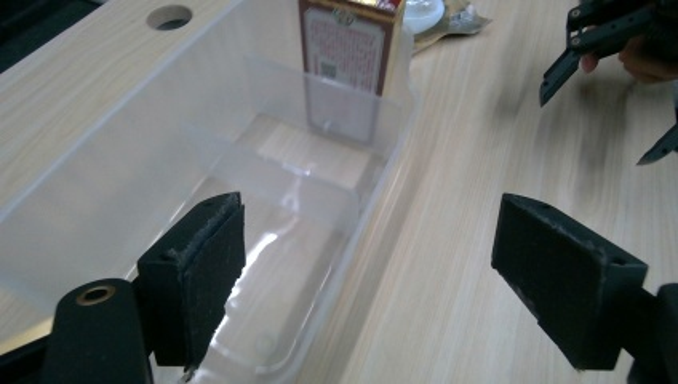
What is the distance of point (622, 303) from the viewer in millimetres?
66

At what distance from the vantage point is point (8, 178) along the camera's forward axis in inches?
10.67

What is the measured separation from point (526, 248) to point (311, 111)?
0.714 ft

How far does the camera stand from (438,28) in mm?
357

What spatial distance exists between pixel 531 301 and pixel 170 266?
0.082 metres

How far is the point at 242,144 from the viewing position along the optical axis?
0.289 meters

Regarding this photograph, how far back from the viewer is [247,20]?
0.250 metres

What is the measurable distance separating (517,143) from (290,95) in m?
0.197

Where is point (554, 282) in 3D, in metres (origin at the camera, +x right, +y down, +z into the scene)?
(0.048, 0.020, 0.078)

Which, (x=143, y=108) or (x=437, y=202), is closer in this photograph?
(x=143, y=108)

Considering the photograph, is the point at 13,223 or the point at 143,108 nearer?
the point at 13,223

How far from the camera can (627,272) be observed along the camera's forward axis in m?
0.064

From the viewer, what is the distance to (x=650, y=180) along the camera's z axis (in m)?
0.283

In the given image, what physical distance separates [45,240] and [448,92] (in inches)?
12.60

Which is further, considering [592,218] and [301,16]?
[592,218]

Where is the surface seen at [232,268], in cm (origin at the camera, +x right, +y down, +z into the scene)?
(-2.7, 1.9, 8.9)

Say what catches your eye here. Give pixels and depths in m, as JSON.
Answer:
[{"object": "box", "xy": [347, 66], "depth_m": 0.229}, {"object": "container", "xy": [120, 160], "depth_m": 0.197}]

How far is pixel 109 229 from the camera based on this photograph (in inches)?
8.08
